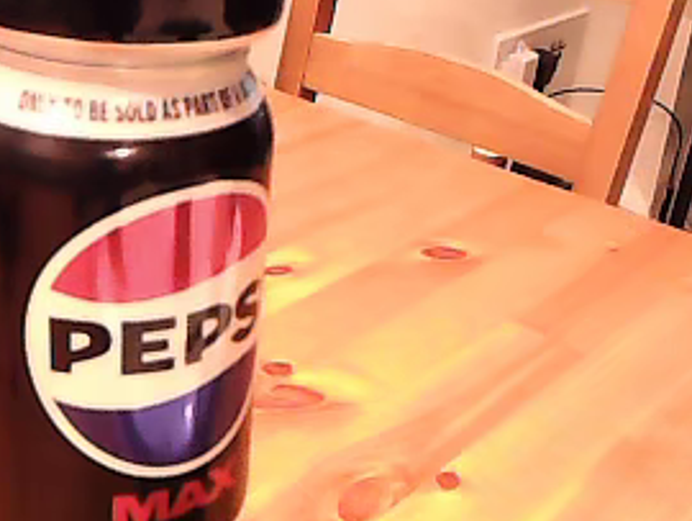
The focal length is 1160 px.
Query: What depth would a depth sensor at the camera report for the surface at 216,50? In m, please. Just the number.
Result: 0.20
Query: Could you check which is nearer to the camera, the surface at 475,114 or the surface at 257,186?
Result: surface at 257,186
Query: Straight-line distance, the surface at 539,173 to the surface at 216,50? In m, please. Just the number.
Result: 0.76
Query: Find the distance between the surface at 55,252 and the camera. In m, please. Just the number.
Result: 0.20
Query: The surface at 326,6 is how far from the camera? In m, please. Just the number.
Result: 1.04
Query: Find the distance between the surface at 539,173 and the camera. In m, please. Just the number.
Result: 0.94
Query: For the log: distance between the surface at 55,252 and the surface at 326,6? In m, please. Just the number.
Result: 0.86
